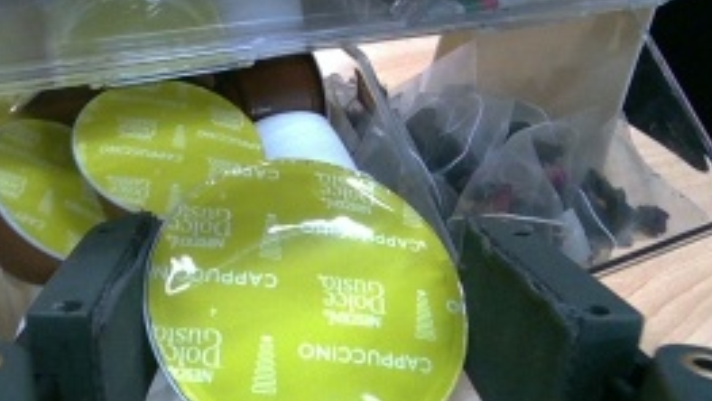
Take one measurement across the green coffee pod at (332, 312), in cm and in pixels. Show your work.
True size: about 5.1 cm
Endpoints: (147, 312), (464, 312)
Size in pixels = 464 - 147 = 317 px
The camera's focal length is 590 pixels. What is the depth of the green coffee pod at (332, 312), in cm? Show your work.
Depth = focal length * true size / size in pixels = 590 * 5.1 / 317 = 9.5 cm
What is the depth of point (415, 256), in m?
0.096
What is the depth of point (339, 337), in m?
0.090
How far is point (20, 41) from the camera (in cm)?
13.7
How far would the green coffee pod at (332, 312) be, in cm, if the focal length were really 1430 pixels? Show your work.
Depth = focal length * true size / size in pixels = 1430 * 5.1 / 317 = 23.0 cm
